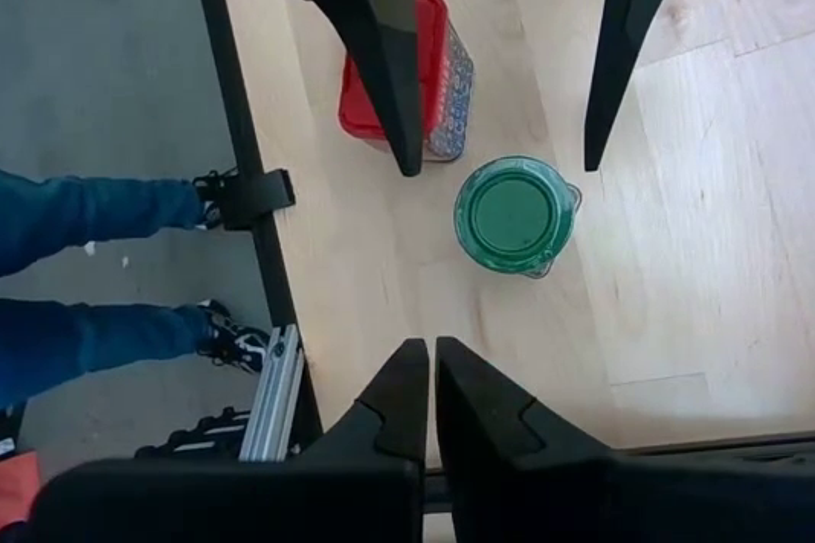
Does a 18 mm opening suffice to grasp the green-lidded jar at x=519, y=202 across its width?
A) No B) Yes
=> A
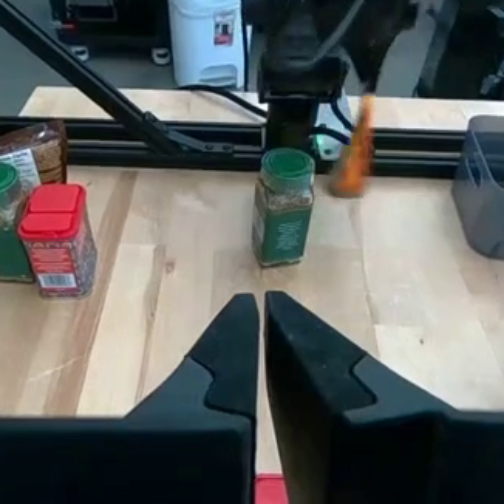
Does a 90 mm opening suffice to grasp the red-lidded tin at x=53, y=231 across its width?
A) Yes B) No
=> A
